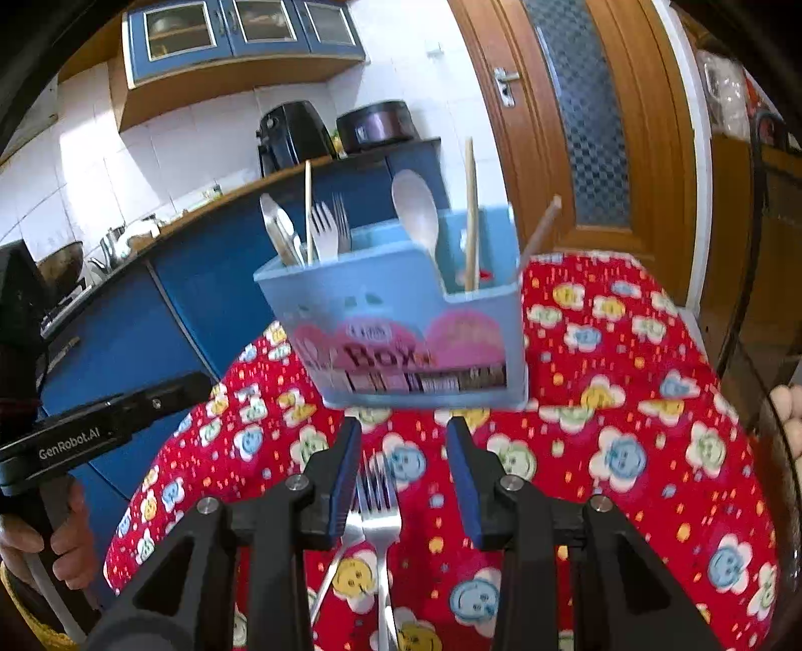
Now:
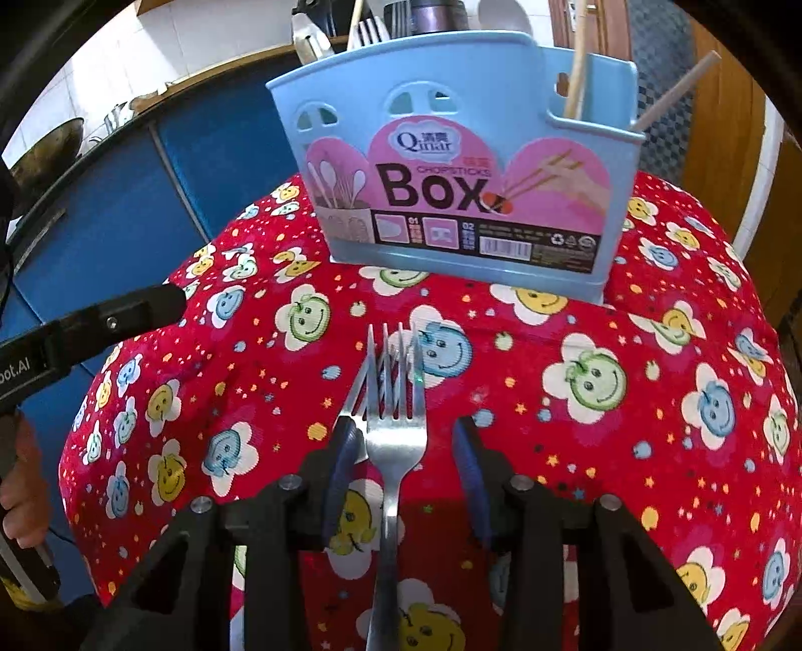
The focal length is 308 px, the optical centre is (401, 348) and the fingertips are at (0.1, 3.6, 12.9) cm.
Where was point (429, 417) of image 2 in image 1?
[401, 509]
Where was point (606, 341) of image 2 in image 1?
[518, 436]
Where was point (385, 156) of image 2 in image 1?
[347, 340]
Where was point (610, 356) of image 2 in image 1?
[522, 447]
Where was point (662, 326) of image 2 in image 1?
[571, 408]
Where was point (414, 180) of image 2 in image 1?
[369, 352]
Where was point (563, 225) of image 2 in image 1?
[474, 363]
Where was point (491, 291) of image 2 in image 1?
[435, 416]
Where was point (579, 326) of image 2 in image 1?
[497, 431]
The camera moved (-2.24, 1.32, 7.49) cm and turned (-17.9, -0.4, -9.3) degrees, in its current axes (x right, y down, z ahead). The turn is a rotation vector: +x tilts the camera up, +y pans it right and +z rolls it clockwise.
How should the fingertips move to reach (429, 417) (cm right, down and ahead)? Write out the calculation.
Same point in image 1: (401, 509)
Lens distortion: too large to triangulate
Estimated depth: about 12.7 cm
Right of the camera = (x - centre x) * depth / focal length = (429 - 401) * 12.7 / 308 = 1.2 cm
Down from the camera = (y - centre y) * depth / focal length = (417 - 348) * 12.7 / 308 = 2.8 cm
From the fingertips = (right, down, depth) - fingertips = (1.2, 2.8, 12.7) - (0.1, 3.6, 12.9) = (1.1, -0.8, -0.2) cm
Between the fingers? yes
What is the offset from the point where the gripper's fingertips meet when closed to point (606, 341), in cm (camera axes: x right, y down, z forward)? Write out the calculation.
Same point in image 1: (518, 436)
Lens distortion: too large to triangulate
Estimated depth: about 11.9 cm
Right of the camera: about 9.4 cm
Down from the camera: about -0.3 cm
From the fingertips = (right, down, depth) - fingertips = (9.4, -0.3, 11.9) - (0.1, 3.6, 12.9) = (9.3, -3.9, -1.0) cm
Between the fingers? no
